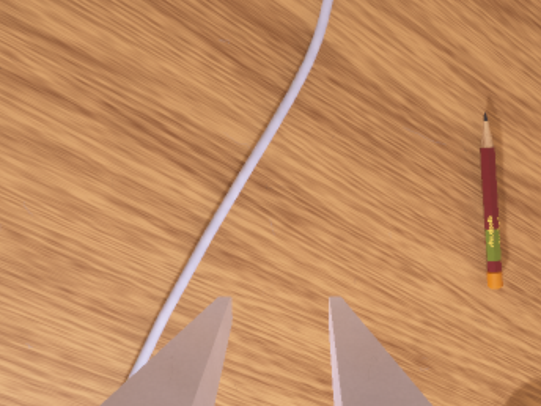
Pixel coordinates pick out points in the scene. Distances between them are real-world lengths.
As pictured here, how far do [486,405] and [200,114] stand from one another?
24.9 cm

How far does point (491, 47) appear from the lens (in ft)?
0.980

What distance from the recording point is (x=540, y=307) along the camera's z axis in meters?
0.320

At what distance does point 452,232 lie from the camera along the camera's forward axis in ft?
0.985

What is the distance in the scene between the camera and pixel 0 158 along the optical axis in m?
0.241

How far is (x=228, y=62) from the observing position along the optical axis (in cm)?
26.2

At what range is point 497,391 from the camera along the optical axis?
0.316 metres

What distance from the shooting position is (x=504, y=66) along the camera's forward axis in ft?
0.989

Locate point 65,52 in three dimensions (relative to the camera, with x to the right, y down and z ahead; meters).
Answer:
(-0.092, -0.067, 0.245)

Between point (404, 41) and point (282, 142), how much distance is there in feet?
0.297

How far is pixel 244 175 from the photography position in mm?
262

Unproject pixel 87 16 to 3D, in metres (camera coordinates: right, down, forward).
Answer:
(-0.082, -0.084, 0.246)

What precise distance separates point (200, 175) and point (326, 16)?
10.4 centimetres

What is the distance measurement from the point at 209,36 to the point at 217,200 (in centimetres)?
8.0
